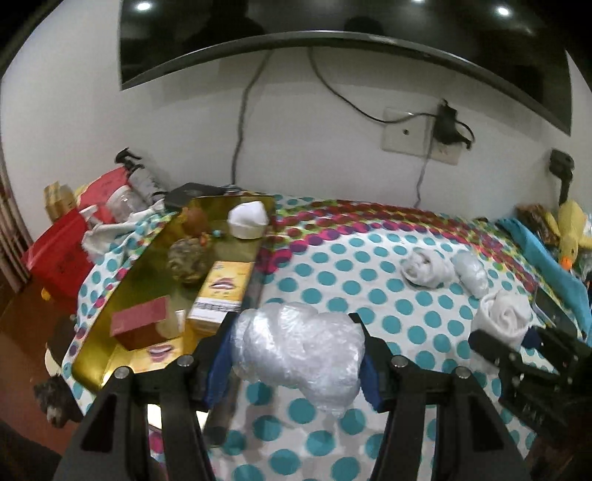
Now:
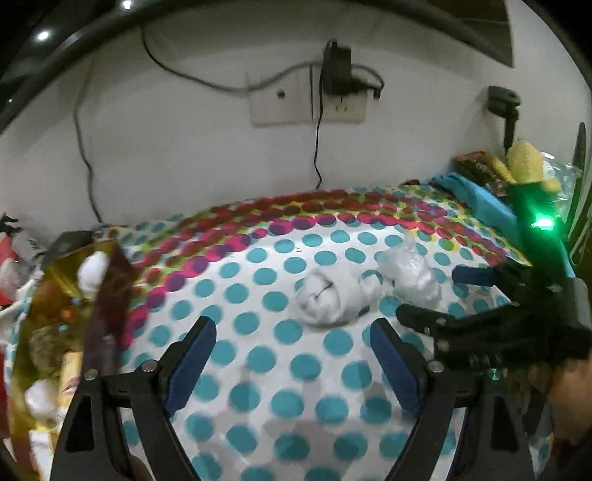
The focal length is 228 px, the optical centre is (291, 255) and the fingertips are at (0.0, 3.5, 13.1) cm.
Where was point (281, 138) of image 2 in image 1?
[399, 163]
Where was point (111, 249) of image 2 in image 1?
[269, 203]
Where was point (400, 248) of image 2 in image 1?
[468, 254]
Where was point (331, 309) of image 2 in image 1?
[425, 274]
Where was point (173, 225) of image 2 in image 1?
[306, 203]
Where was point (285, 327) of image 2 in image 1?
[393, 282]
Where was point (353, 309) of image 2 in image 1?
[438, 277]
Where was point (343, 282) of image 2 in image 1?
[435, 260]
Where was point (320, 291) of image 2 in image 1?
[421, 262]
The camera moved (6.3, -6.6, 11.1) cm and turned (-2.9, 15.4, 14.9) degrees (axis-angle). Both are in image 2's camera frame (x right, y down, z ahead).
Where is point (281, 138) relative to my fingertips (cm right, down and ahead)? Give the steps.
Match in image 1: (399, 163)
Lens distortion: too large to triangulate
Depth by eye ~ 29.6 cm
Right of the camera ~ -1.5 cm
Down from the camera ~ -16.8 cm
Offset = (right, down, depth) - fingertips = (-1.5, -16.8, 29.6) - (0.0, 3.5, 13.1) = (-1.5, -20.3, 16.5) cm
If I closed now, would that point be between the fingertips? no
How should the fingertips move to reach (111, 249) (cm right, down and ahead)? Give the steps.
Match in image 1: (269, 203)
Lens distortion: too large to triangulate
Depth by eye ~ 19.6 cm
Right of the camera ~ -20.3 cm
Down from the camera ~ -0.6 cm
Offset = (right, down, depth) - fingertips = (-20.3, -0.6, 19.6) - (0.0, 3.5, 13.1) = (-20.3, -4.1, 6.5) cm
If I closed now, would that point be between the fingertips? no
